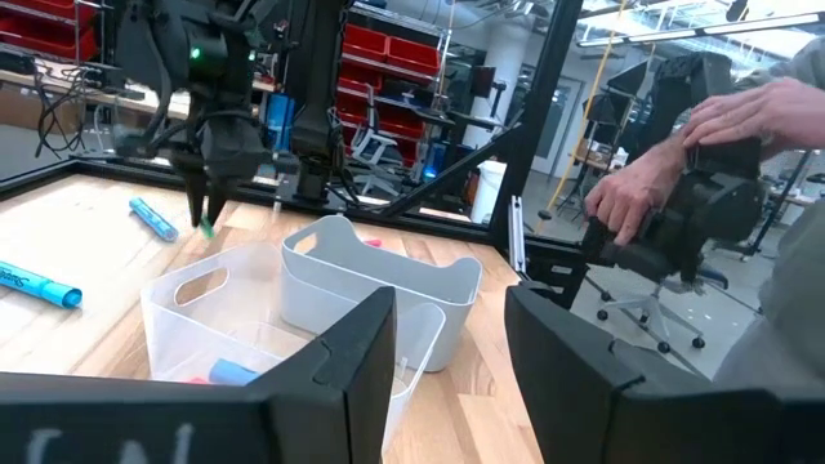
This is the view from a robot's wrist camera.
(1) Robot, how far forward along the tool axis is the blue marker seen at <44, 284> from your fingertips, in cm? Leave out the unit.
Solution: 22.8
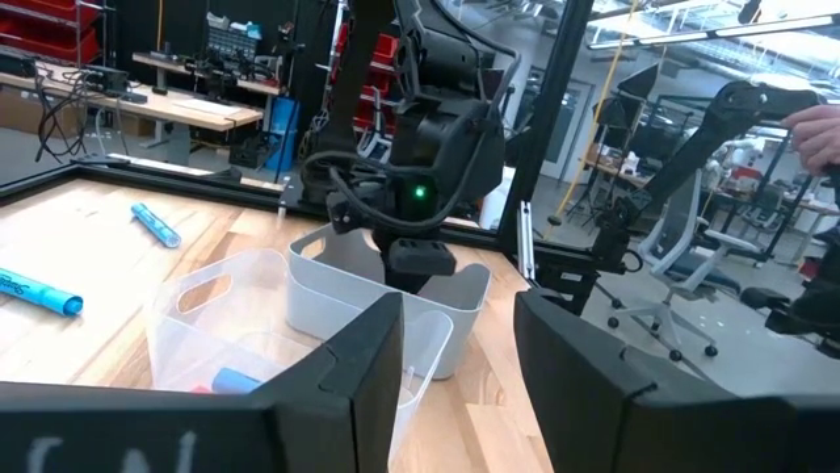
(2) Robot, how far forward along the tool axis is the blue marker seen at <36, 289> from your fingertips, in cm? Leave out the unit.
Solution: 22.8
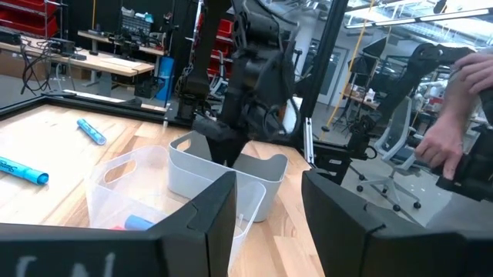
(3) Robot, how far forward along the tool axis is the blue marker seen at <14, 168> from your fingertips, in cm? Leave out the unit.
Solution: 22.9
